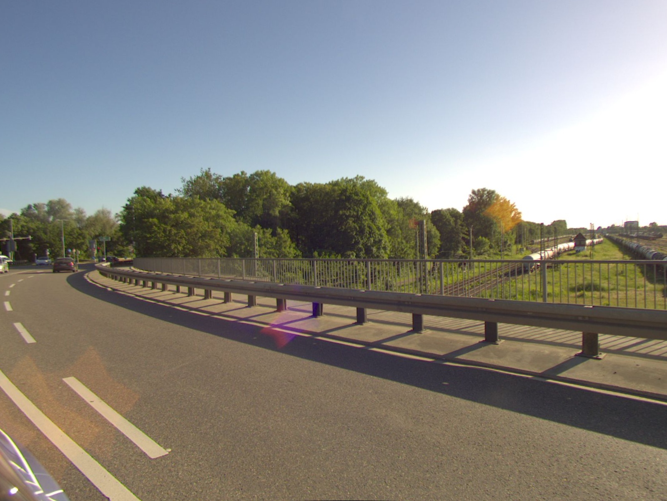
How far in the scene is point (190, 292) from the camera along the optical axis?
13868 mm

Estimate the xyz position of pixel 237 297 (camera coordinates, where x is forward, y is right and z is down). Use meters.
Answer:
(12.89, -2.94, 1.40)

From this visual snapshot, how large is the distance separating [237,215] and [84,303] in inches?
2581

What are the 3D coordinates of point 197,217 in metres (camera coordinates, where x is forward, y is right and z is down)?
(62.64, -20.21, -4.78)

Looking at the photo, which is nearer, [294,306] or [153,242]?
[294,306]

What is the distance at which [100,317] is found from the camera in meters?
10.6

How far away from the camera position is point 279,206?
76.9 meters

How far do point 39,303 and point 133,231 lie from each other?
56.7 m

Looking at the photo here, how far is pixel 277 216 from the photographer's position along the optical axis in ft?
255

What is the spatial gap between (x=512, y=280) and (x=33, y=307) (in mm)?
13591

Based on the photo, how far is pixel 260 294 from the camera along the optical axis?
9.92m

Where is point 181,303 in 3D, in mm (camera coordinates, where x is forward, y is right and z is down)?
(12831, -4608, 1551)

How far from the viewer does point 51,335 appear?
8231 millimetres

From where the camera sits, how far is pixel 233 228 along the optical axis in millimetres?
66118

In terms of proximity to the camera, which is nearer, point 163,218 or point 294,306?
point 294,306

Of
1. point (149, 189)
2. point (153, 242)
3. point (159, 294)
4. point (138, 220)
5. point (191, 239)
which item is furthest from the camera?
point (149, 189)

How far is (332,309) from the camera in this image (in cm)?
969

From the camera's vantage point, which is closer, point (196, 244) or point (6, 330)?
point (6, 330)

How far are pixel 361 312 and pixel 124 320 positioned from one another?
5.65 metres

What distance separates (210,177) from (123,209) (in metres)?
17.1

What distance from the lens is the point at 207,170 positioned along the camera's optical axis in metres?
79.2

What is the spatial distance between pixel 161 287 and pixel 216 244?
45170mm

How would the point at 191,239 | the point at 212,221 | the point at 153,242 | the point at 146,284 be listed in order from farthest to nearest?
1. the point at 212,221
2. the point at 191,239
3. the point at 153,242
4. the point at 146,284
